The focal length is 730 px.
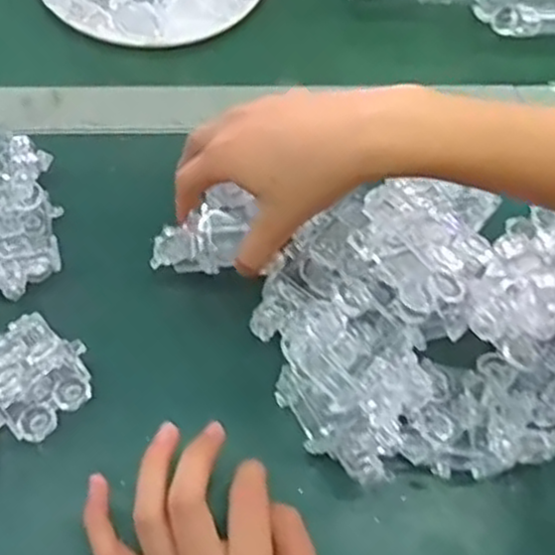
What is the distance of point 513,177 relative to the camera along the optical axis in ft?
1.076

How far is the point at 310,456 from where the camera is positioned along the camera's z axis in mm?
422

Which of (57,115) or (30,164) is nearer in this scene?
(30,164)

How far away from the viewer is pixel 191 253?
420mm

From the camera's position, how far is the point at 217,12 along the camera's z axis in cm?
55.1

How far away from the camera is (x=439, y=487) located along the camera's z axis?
0.427 meters

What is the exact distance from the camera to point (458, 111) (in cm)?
32.7

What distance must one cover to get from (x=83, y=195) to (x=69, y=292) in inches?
2.49

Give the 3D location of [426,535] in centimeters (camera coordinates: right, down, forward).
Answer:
(7.6, 13.4, 41.6)

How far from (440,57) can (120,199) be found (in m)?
0.331

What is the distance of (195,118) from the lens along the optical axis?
20.08 inches

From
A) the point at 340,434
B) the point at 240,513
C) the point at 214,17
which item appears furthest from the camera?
the point at 214,17

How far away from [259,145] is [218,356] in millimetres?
144

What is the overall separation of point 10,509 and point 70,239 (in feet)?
0.520

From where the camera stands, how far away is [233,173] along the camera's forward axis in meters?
0.368

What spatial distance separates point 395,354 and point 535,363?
7.8 cm

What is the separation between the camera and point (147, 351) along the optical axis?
1.437 ft

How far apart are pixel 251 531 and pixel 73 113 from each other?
30.8 centimetres

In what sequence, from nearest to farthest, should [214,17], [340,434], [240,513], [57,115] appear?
[240,513] < [340,434] < [57,115] < [214,17]

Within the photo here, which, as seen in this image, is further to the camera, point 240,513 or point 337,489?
point 337,489

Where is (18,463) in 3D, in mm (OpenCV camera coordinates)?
(-142, 101, 396)

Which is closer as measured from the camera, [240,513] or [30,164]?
[240,513]

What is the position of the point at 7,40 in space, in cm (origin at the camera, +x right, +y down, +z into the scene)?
(-23.7, -20.9, 60.5)
